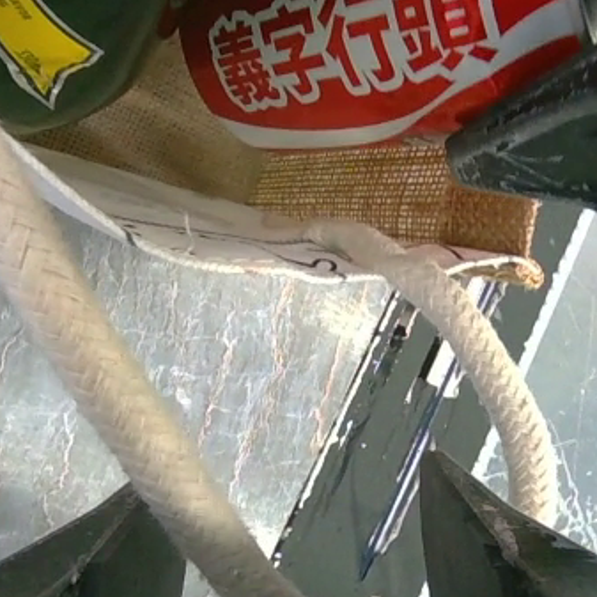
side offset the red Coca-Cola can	0.003 m to the right
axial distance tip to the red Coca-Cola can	0.062 m
